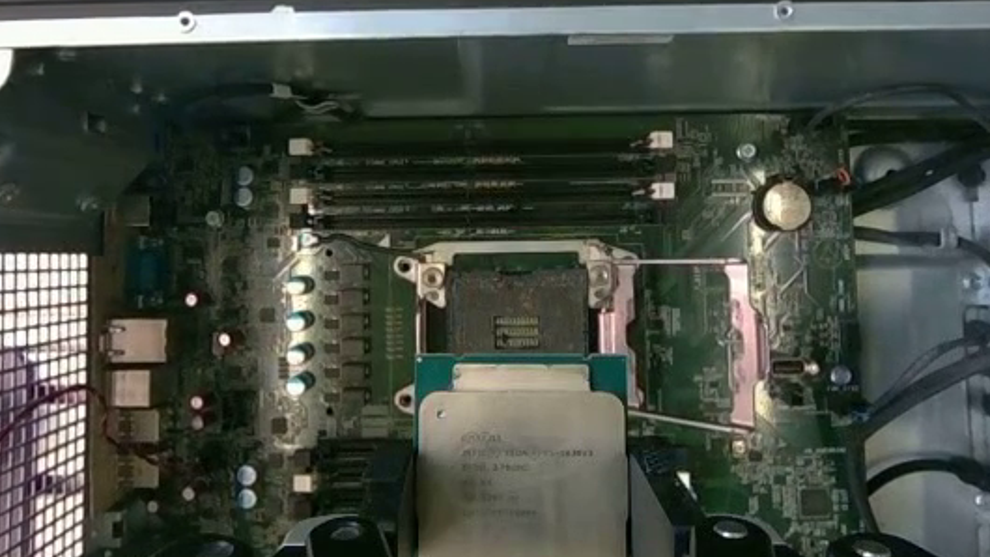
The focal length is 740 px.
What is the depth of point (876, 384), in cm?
32.0
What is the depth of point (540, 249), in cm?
31.2
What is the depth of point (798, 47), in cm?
21.3
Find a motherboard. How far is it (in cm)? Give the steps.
Pixel: (305, 260)
Edge pixels: (111, 336), (858, 336)
Size in pixels = 858 - 111 = 747 px
Actual size ~ 30.1 cm
Distance = focal length * actual size / size in pixels = 740 * 30.1 / 747 = 29.8 cm
